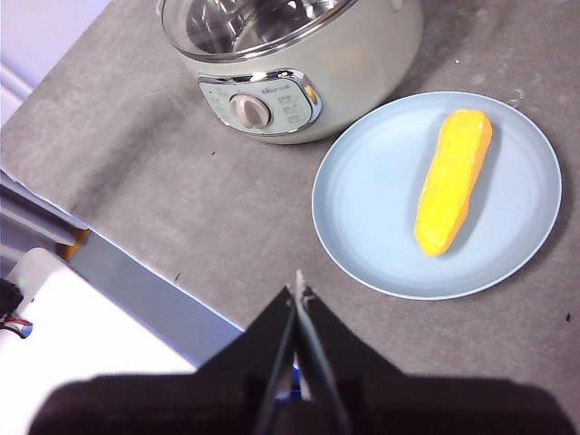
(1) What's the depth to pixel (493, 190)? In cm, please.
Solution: I'd say 34.2 centimeters.
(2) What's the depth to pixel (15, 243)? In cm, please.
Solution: I'd say 143.7 centimeters.
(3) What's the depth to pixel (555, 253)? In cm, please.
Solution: I'd say 30.8 centimeters.
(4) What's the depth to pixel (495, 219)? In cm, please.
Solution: I'd say 33.0 centimeters.
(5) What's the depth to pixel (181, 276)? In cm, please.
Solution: I'd say 42.5 centimeters.
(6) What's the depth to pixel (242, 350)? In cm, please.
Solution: I'd say 8.8 centimeters.
